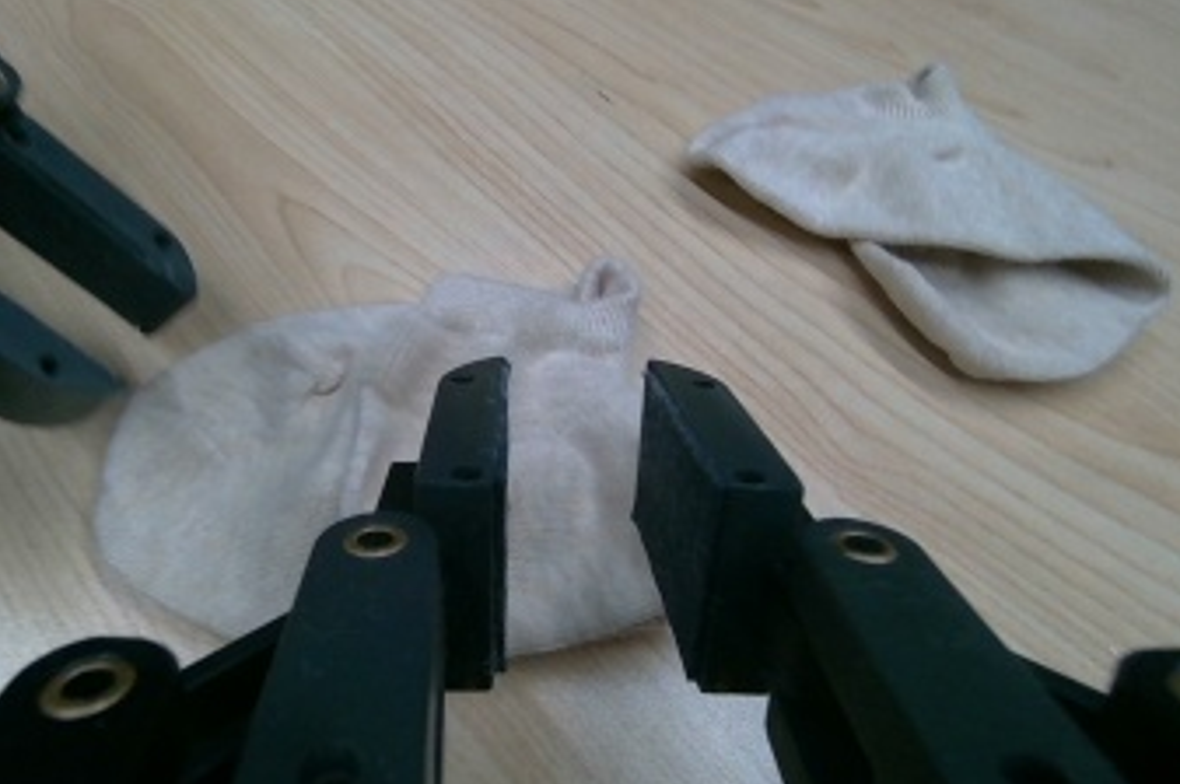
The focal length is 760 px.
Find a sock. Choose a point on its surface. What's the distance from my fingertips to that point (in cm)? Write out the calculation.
Where the fingertips would meet: at (573, 457), depth ~ 11.2 cm
Sock: at (1027, 285), depth ~ 18.7 cm
Forward = object depth - fingertip depth = 18.7 - 11.2 = 7.5 cm
Right of the fingertips ~ 11.9 cm
Down from the fingertips ~ -3.7 cm
Total distance = sqrt(forward**2 + right**2 + down**2) = sqrt(7.5**2 + 11.9**2 + (-3.7)**2) = 14.5 cm
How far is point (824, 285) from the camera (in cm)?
19.9
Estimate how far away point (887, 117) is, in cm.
21.7
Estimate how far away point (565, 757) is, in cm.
12.7
